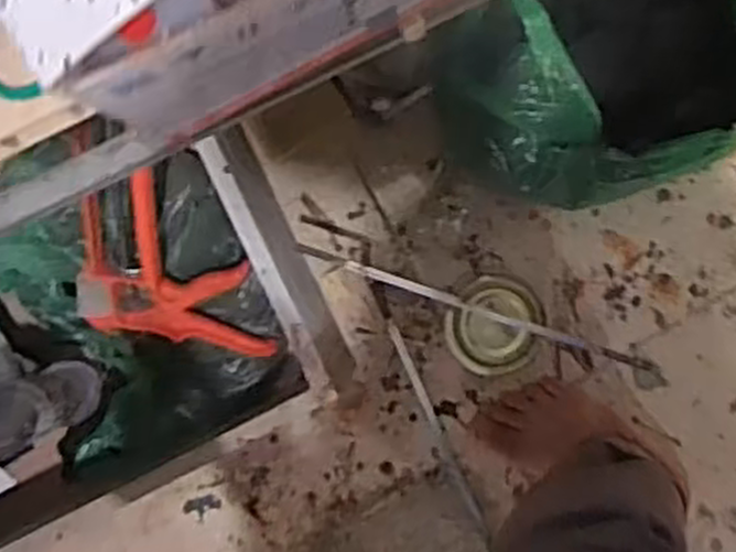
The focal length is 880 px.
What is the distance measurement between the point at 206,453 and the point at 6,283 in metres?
0.275

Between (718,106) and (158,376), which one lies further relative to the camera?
(158,376)

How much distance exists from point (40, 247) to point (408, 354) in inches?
14.68

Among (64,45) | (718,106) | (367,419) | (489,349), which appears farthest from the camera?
(367,419)

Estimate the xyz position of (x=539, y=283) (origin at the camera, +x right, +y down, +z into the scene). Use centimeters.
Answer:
(19.2, 0.9, 97.4)

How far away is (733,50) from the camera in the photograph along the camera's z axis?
748mm

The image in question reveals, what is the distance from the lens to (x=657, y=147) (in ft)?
2.523

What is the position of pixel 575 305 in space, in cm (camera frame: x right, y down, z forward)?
(23.3, 3.4, 97.3)

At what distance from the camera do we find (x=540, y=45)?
27.68 inches

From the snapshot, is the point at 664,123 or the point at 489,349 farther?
the point at 489,349

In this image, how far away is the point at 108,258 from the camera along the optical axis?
2.931 feet

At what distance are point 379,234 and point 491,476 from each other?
0.294 meters

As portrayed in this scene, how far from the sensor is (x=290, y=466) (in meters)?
1.015

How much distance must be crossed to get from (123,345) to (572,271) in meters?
0.459

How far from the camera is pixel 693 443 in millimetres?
970

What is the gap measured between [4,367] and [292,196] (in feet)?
1.017

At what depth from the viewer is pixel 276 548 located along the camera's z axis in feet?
3.348

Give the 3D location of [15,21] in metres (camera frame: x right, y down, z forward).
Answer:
(-0.117, -0.088, 0.320)

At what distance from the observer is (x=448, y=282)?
0.982 metres

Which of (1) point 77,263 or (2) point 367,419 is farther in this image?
(2) point 367,419

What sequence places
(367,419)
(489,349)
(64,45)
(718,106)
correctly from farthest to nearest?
(367,419)
(489,349)
(718,106)
(64,45)

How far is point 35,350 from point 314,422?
28.5cm

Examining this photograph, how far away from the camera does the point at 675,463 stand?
3.197ft
